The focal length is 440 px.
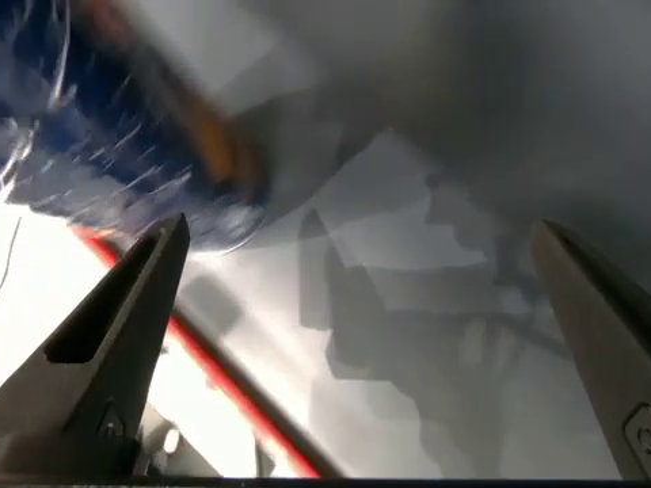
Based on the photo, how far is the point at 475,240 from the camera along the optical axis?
0.775 feet

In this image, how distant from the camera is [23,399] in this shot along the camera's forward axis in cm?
6.9

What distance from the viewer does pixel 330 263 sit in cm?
23.6

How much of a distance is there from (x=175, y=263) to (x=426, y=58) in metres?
0.201

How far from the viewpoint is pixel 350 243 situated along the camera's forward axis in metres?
0.237

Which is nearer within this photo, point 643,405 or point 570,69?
point 643,405

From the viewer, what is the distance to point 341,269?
0.773 ft

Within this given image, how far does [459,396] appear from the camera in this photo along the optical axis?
0.225 m

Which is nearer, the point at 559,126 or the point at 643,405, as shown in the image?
the point at 643,405

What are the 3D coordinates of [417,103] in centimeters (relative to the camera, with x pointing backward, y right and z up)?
(-24.8, 5.1, 7.8)

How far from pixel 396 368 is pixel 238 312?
0.284 ft

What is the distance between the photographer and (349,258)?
0.236m

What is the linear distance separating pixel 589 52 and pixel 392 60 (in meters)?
0.112

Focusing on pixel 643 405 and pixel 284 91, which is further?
pixel 284 91

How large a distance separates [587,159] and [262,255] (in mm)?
184

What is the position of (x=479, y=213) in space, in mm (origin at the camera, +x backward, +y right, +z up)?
(-238, 82, 16)

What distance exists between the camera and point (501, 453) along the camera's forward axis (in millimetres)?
220

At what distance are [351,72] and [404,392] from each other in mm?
176

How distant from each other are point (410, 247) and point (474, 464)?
112 mm

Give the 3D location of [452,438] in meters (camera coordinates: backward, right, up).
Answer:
(-0.222, 0.063, -0.097)

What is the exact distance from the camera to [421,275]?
234 millimetres
